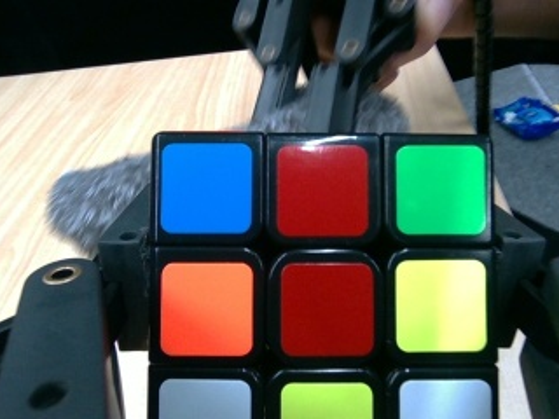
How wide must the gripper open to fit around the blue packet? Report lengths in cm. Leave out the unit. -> 17
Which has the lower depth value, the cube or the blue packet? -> cube
